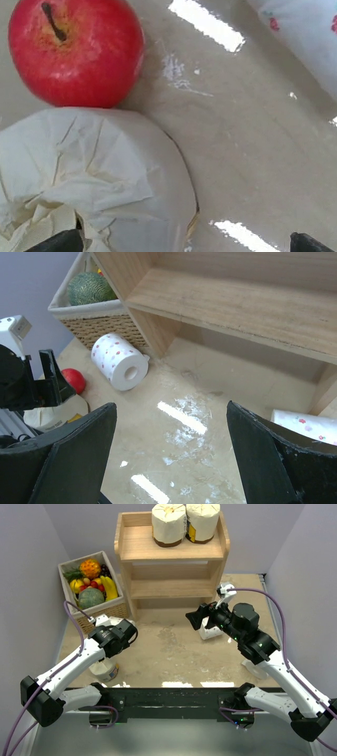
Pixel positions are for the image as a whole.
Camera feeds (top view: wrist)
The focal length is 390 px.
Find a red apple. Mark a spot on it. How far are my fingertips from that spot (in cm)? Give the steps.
Where the fingertips would meet: pixel (183, 245), depth ≈ 14.8 cm
Red apple: pixel (76, 39), depth ≈ 21.0 cm
Ahead = object depth - fingertip depth = 21.0 - 14.8 = 6.2 cm
Right of the fingertips ≈ -6.2 cm
Down from the fingertips ≈ -10.2 cm
Straight-line distance = sqrt(ahead^2 + right^2 + down^2) = sqrt(6.2^2 + (-6.2)^2 + (-10.2)^2) = 13.5 cm
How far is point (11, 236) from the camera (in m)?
0.175
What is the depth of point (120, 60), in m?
0.221
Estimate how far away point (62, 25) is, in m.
0.209
